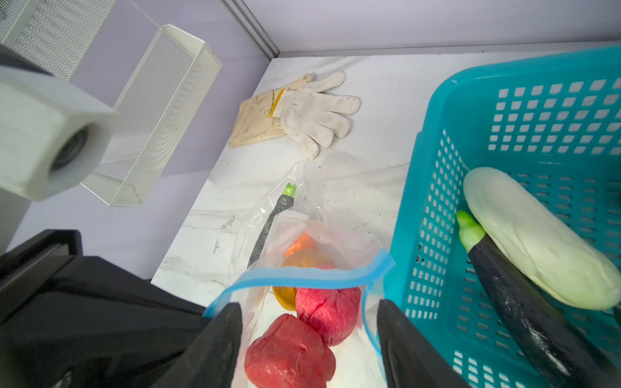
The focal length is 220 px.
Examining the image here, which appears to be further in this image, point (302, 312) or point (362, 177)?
point (362, 177)

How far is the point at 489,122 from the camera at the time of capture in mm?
221

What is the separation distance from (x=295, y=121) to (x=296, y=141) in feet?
0.131

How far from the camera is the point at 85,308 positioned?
8.4 cm

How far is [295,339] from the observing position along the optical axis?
179mm

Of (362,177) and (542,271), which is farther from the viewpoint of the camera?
(362,177)

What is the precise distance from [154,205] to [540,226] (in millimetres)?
697

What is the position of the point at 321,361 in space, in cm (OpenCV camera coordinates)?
(1.3, 13.4, 18.0)

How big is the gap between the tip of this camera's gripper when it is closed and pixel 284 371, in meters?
0.106

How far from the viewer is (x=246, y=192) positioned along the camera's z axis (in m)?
0.485

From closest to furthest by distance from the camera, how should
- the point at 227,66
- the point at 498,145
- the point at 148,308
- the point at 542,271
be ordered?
the point at 148,308, the point at 542,271, the point at 498,145, the point at 227,66

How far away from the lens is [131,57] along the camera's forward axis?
0.441m

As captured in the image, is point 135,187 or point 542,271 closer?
point 542,271

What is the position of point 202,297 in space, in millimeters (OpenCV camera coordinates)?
(-215, 212, 449)

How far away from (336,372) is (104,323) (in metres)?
0.275

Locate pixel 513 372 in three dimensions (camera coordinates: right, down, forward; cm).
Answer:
(17.8, 14.9, 18.8)

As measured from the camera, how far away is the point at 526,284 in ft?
0.607

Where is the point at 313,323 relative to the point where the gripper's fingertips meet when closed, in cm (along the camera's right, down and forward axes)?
(0.7, 6.3, 10.1)

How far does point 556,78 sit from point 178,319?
29.5 cm

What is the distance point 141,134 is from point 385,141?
50.7 centimetres

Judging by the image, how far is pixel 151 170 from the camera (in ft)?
1.377

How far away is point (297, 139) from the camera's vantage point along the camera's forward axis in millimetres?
441

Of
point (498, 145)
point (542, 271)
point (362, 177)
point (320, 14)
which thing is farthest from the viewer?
point (320, 14)

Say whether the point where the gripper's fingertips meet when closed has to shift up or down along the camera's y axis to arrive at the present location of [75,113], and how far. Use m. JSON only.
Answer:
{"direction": "up", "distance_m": 0.071}

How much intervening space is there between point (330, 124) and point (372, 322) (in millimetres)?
318

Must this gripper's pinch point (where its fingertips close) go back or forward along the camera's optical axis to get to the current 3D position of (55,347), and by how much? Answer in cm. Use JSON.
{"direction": "back", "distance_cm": 2.2}

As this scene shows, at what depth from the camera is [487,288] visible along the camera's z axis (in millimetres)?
199
